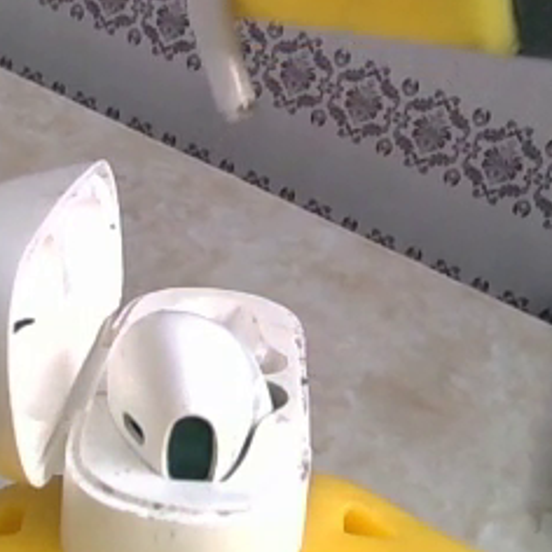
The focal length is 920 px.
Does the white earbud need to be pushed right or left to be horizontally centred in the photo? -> right
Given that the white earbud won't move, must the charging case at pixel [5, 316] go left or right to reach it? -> right
